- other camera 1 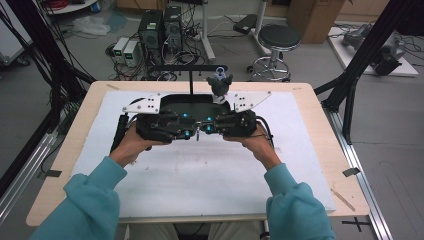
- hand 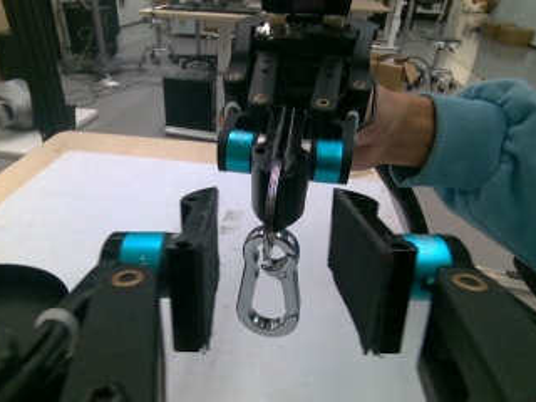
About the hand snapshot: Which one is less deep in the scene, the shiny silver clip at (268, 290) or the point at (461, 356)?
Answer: the point at (461, 356)
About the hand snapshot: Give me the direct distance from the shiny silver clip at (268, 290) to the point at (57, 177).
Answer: 356 millimetres
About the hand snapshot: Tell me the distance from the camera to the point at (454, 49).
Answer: 3916 millimetres
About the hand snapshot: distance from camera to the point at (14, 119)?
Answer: 1913 millimetres
